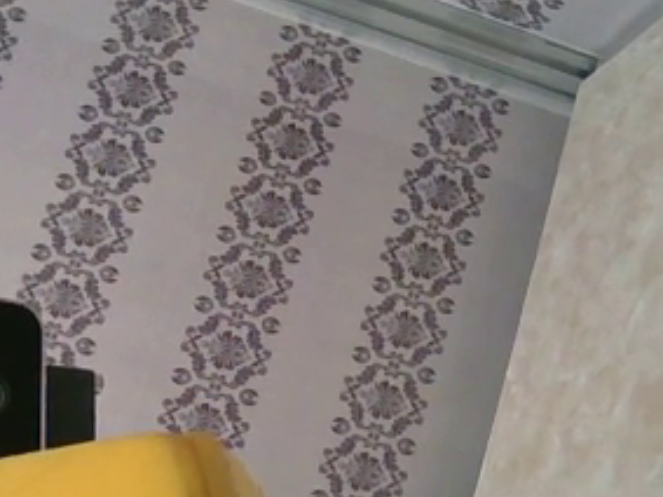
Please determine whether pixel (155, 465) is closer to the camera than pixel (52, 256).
Yep

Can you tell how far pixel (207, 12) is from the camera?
In this image, the depth of pixel (207, 12) is roughly 778 mm.

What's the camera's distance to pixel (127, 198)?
Seen from the camera, pixel (127, 198) lies at a depth of 732 mm.

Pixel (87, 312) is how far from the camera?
The distance between the lens and pixel (87, 312) is 706 mm.

